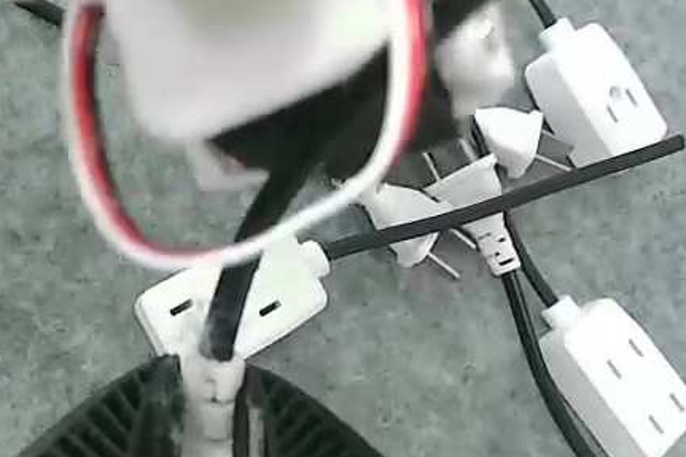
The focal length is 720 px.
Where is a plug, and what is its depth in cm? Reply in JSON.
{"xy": [608, 370], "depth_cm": 23.4}
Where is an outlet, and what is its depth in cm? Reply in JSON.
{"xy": [287, 295], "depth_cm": 20.4}
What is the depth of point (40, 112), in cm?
21.8
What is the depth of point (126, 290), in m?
0.214
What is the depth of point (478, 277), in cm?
24.7
